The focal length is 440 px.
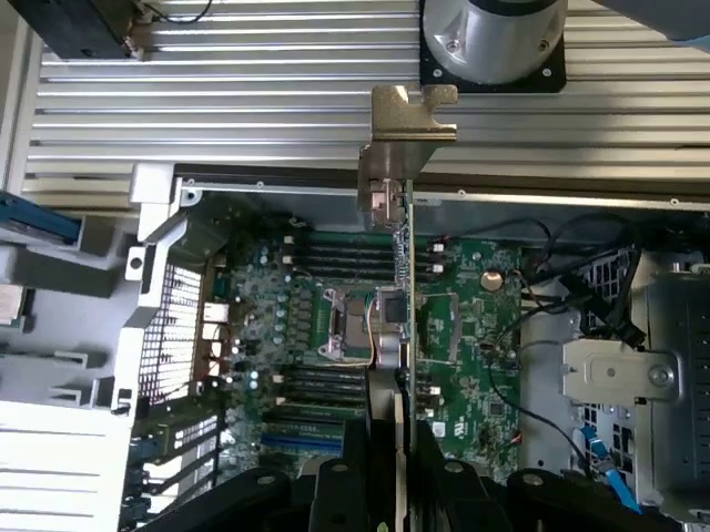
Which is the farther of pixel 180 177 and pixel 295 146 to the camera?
pixel 295 146

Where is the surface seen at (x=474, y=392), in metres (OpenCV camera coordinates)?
(0.114, 0.116, 0.414)

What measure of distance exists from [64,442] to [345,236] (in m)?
0.37

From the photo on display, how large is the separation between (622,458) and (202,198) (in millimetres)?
379

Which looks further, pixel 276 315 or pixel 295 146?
pixel 295 146

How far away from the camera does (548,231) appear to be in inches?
14.10

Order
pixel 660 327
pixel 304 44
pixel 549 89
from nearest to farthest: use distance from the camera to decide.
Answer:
pixel 660 327, pixel 549 89, pixel 304 44

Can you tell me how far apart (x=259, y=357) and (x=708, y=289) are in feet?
1.26

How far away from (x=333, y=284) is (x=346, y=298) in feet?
0.07

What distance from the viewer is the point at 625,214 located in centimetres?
29.9

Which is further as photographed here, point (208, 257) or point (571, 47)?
point (571, 47)

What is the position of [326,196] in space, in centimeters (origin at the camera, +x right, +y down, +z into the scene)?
(-1.9, -5.3, 30.9)

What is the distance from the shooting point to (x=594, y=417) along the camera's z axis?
1.288 feet

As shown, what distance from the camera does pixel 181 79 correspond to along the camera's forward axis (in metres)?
0.51

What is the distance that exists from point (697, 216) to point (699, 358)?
11.2cm

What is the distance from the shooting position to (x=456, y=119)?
0.48 m

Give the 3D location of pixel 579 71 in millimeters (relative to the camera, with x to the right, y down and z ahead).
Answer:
(249, -220, 476)

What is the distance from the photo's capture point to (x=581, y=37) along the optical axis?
0.48 metres

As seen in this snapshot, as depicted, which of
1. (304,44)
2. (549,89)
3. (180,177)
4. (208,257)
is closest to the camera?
(180,177)

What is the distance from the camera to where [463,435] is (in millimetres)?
409

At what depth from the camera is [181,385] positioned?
0.38 metres

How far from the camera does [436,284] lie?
0.43m

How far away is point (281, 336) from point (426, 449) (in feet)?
1.11
